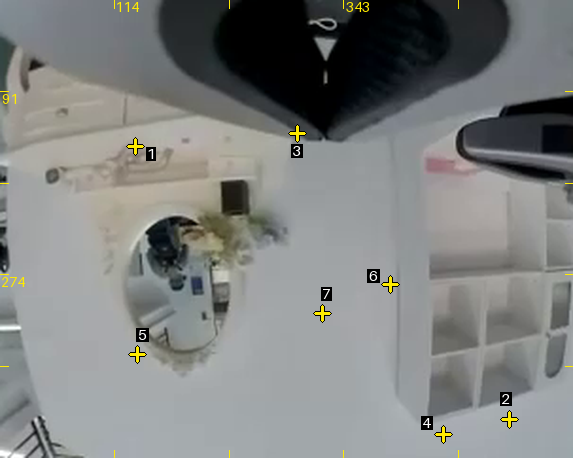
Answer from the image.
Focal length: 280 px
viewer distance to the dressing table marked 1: 36.2in
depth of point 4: 48.7in
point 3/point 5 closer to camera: point 3
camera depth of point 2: 49.7in
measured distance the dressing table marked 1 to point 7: 38.7in
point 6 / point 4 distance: 39.6in
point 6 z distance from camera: 50.2in
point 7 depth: 48.7in
